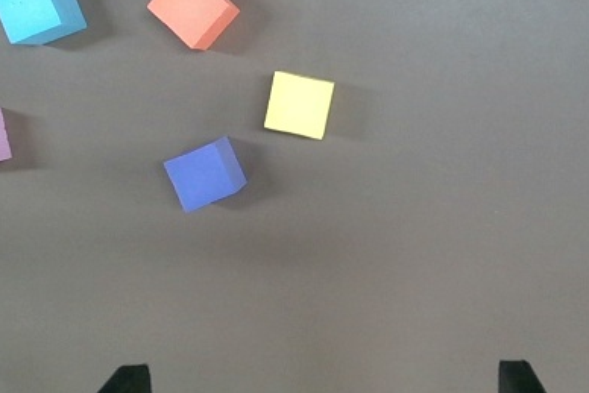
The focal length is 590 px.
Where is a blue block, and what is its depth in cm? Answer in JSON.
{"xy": [35, 3], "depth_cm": 59.7}
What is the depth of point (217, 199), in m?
0.629
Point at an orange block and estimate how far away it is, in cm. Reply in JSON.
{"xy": [190, 5], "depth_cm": 59.8}
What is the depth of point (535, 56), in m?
0.658
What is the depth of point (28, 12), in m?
0.599
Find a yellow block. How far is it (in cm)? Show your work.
Pixel: (298, 106)
Endpoints: (269, 99), (328, 111)
Apparent size = sqrt((328 - 269)^2 + (111 - 99)^2) = 60 px
Real size: about 6.3 cm
Depth = focal length * real size / apparent size = 590 * 6.3 / 60 = 62.0 cm
